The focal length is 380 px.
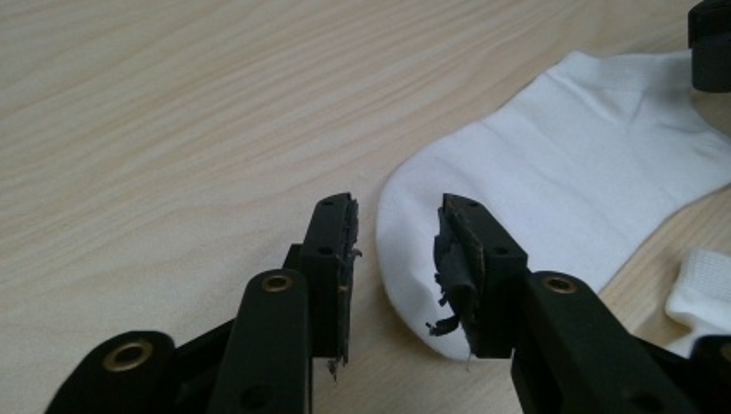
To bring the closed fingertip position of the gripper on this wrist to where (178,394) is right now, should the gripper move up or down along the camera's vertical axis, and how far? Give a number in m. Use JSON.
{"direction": "down", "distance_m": 0.022}

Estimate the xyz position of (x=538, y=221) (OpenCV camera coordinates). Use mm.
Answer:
(69, 6, 148)

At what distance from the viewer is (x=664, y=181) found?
0.164 metres

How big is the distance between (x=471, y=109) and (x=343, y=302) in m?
0.129

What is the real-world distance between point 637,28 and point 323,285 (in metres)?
0.254

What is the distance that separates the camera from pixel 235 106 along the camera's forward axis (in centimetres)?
16.2

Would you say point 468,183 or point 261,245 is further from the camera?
point 468,183

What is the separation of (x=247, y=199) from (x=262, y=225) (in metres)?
0.013

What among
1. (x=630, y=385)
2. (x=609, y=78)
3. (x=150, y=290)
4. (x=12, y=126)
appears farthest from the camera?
(x=609, y=78)

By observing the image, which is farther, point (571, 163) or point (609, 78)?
point (609, 78)

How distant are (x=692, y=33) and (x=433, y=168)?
0.135m

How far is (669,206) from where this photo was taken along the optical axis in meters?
0.158

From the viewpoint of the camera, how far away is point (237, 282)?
0.125 metres

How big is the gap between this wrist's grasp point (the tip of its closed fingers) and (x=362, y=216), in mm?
27

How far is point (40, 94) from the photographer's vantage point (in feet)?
0.509

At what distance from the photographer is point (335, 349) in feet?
0.247

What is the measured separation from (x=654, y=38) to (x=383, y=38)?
0.527ft

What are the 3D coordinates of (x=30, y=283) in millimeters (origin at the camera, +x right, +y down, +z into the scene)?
(-107, 24, 119)

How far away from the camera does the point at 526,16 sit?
21.5cm

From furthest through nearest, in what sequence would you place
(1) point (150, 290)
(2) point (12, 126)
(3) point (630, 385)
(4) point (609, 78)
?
(4) point (609, 78) → (2) point (12, 126) → (1) point (150, 290) → (3) point (630, 385)

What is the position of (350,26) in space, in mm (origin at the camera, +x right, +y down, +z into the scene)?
(-8, -94, 195)

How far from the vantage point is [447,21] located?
20.5 cm

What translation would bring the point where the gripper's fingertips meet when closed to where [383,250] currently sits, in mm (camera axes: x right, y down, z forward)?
(-4, 7, 9)

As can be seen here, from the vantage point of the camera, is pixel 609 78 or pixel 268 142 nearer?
pixel 268 142

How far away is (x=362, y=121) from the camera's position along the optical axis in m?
0.164

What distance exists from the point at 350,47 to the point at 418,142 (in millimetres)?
65

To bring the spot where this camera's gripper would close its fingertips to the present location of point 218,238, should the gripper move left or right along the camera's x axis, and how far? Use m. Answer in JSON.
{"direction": "left", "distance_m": 0.062}
